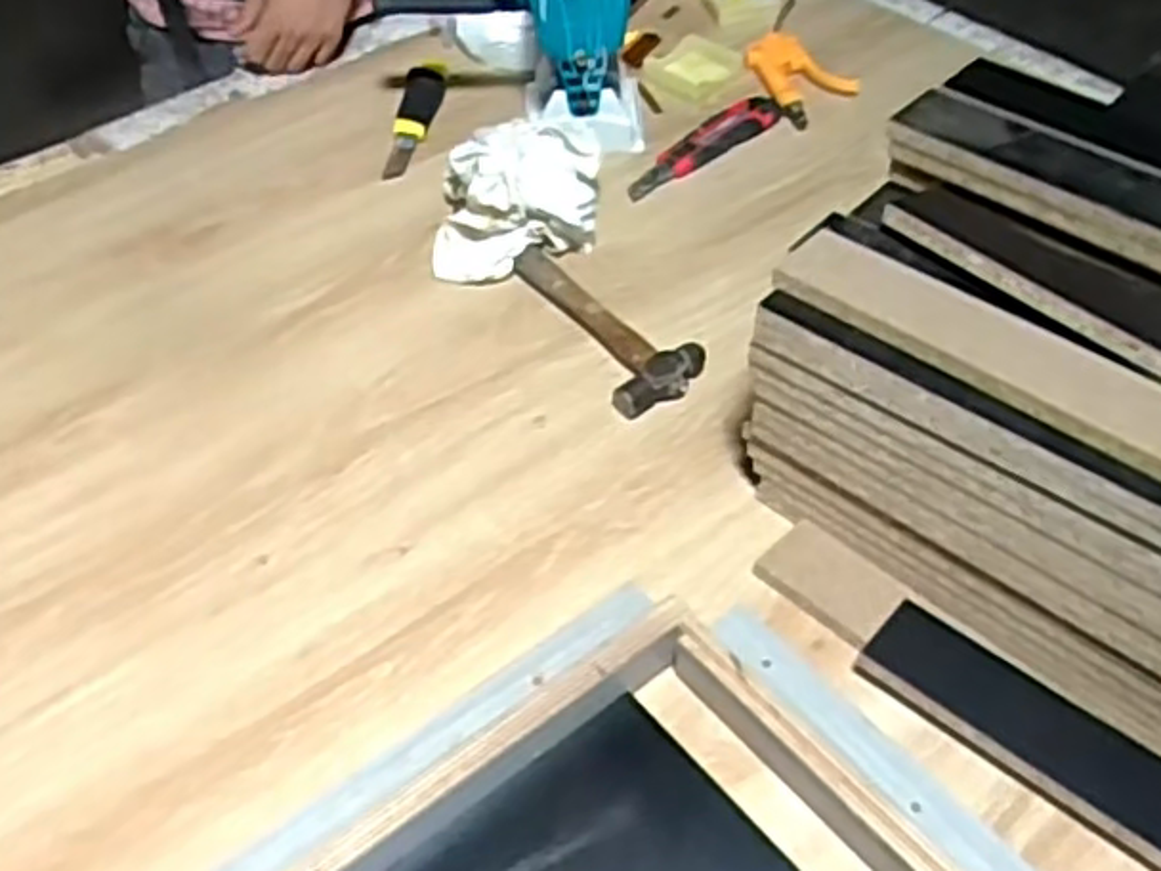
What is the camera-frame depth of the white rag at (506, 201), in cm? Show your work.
Edge pixels: (443, 196), (599, 196)
Physical span parallel to the image plane ≈ 12.6 cm
Span in pixels = 599 − 443 = 156 px
Focal length ≈ 1120 px
Depth = focal length × physical span ÷ span in pixels = 1120 × 12.6 ÷ 156 = 90.5 cm
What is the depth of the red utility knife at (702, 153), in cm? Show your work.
Edge pixels: (628, 189), (777, 104)
Physical span parallel to the image plane ≈ 15.5 cm
Span in pixels = √((777 − 628)² + (189 − 104)²) = 172 px
Depth = focal length × physical span ÷ span in pixels = 1120 × 15.5 ÷ 172 = 100.9 cm
